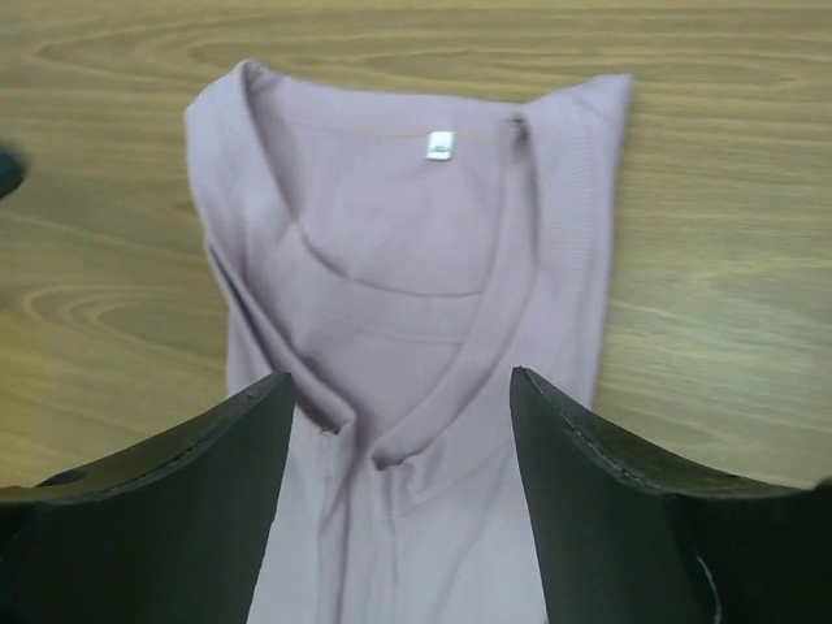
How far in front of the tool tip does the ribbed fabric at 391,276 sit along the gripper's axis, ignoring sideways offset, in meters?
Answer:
The forward offset of the ribbed fabric at 391,276 from the gripper's fingertips along the tool axis is 0.110 m.
